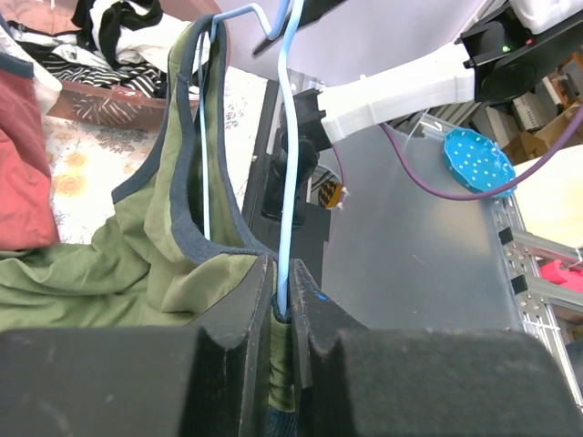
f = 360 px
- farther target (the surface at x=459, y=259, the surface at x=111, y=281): surface at x=459, y=259
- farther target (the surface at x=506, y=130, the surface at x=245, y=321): surface at x=506, y=130
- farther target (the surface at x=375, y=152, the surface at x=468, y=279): surface at x=375, y=152
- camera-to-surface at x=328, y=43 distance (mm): 720
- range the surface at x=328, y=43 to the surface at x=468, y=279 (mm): 530
